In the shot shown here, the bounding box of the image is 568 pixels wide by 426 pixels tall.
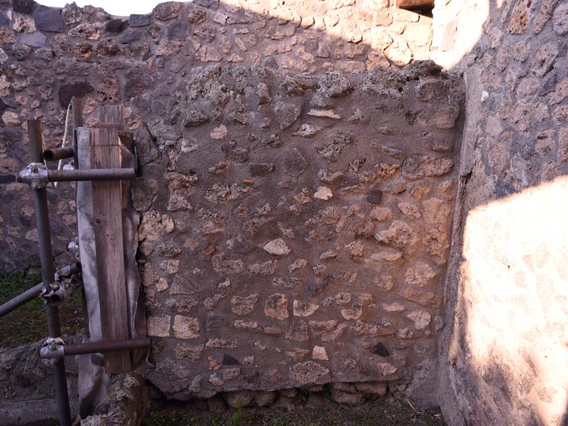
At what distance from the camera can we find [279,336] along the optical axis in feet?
9.29

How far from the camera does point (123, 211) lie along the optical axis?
2603mm

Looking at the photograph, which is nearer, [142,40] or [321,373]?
[321,373]

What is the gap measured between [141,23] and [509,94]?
12.0 ft

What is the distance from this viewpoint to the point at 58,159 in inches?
98.5

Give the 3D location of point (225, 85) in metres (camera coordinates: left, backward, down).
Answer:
(0.33, -2.60, -0.72)

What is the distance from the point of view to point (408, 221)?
272 cm

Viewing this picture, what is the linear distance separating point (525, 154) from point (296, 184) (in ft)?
3.87

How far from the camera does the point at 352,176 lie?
2.68 m

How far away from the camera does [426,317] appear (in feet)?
9.29

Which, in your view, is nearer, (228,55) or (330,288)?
(330,288)

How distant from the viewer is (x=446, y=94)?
262cm

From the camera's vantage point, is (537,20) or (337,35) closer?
(537,20)

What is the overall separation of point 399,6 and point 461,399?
3513mm

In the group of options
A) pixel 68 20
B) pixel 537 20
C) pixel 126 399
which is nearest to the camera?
pixel 537 20

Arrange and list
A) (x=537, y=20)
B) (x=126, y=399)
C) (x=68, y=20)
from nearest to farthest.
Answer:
1. (x=537, y=20)
2. (x=126, y=399)
3. (x=68, y=20)

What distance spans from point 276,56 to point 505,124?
286 centimetres

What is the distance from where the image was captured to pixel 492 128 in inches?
90.9

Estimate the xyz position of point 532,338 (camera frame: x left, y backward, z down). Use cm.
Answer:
(-104, -194, 52)

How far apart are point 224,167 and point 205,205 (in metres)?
0.24

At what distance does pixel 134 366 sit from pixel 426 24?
4.05m

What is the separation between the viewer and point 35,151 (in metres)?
2.43

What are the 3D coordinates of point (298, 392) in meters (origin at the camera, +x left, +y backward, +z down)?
(-0.09, -2.99, 1.15)
